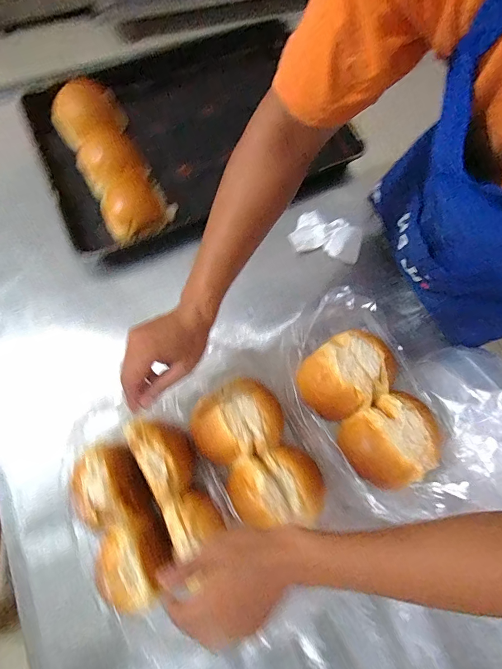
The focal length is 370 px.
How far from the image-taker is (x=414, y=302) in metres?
0.683

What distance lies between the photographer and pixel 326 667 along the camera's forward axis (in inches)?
20.38

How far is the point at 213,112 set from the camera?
785 mm

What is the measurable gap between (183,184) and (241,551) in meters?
0.647

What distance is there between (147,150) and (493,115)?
644 millimetres

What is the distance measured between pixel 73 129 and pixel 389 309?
69.2 centimetres

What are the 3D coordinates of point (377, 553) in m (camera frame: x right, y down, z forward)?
(0.124, 0.215, 0.367)

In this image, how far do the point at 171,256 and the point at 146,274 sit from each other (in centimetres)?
6.0

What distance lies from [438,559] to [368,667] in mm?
300

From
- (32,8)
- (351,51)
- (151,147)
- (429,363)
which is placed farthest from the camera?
(32,8)

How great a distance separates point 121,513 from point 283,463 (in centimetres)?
22.3

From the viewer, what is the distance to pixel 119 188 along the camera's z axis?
0.675 metres

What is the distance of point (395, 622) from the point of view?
0.515 m

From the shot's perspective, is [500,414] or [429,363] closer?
[500,414]

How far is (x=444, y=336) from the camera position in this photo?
2.206 feet

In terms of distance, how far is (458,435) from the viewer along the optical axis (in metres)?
0.566

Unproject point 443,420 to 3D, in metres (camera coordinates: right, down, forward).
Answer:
(0.295, 0.131, 0.573)

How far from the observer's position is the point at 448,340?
67.1 centimetres

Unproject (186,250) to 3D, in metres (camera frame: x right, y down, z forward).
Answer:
(-0.128, -0.167, 0.728)

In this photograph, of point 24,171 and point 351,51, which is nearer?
point 351,51

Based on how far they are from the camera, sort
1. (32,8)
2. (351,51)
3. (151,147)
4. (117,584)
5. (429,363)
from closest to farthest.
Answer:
(351,51) < (117,584) < (429,363) < (151,147) < (32,8)

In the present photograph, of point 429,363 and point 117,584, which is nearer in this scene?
point 117,584

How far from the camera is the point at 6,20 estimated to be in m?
1.715
